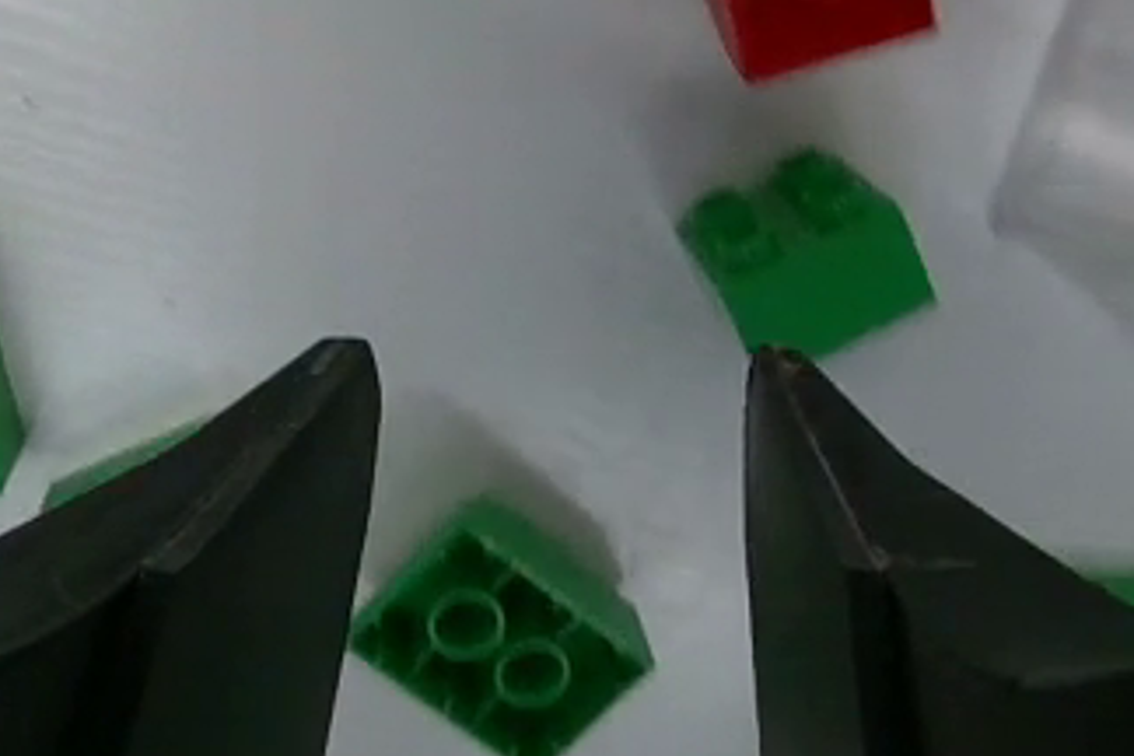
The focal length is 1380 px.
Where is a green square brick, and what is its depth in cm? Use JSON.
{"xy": [495, 624], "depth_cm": 23.7}
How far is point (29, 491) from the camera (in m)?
0.24
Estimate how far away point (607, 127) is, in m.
0.23
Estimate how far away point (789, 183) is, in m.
0.23
